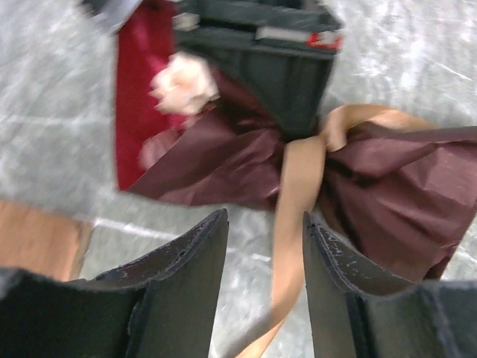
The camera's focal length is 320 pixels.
**lateral delta fingertips to the tan ribbon near (303, 159)
In mm, please. No need to be exact. Write numbers in words.**
twenty-three millimetres right

**tcp to the tan ribbon near (303, 159) along the approach axis, how far
In mm, please. No need to be exact. Write numbers in words.**
sixty-nine millimetres

